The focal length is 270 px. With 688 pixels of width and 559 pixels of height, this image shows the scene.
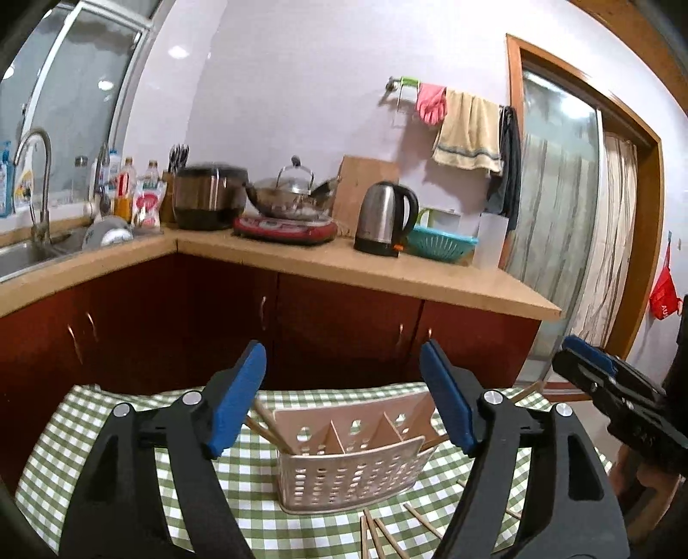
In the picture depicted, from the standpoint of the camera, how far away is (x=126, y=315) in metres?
0.511

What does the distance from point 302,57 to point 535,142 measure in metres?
1.375

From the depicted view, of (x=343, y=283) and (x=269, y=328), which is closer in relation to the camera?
(x=343, y=283)

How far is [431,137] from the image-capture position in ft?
3.306

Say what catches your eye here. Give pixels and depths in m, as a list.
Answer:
- basket (353, 469): 0.200 m

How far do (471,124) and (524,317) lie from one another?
0.805 m

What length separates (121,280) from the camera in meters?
0.487

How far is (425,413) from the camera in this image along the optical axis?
28.2 cm

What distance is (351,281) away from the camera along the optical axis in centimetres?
61.9

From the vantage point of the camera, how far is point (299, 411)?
23.0 centimetres

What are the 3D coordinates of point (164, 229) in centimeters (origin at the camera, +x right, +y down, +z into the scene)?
(-62.7, -16.7, 76.1)

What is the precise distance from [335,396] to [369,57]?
1.368 m

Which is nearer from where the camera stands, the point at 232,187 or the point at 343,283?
the point at 343,283

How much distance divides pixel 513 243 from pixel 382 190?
98.0 cm

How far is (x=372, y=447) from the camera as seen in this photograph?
272 millimetres

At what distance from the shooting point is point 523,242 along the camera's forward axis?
1.267 m

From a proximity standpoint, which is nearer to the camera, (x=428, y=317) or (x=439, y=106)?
(x=428, y=317)

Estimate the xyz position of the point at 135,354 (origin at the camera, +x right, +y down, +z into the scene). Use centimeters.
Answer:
(-57.7, 21.1, 54.1)
